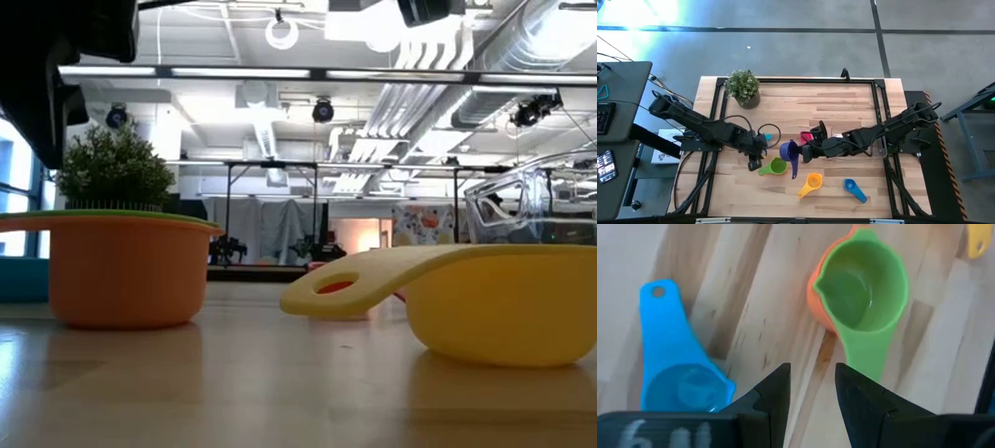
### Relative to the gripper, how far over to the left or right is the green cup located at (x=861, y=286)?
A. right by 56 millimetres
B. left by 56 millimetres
A

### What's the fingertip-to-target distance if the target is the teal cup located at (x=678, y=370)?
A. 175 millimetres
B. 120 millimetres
B

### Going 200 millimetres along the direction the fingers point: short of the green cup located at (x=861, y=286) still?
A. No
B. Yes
A

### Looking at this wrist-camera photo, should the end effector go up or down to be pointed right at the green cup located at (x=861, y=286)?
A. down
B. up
B

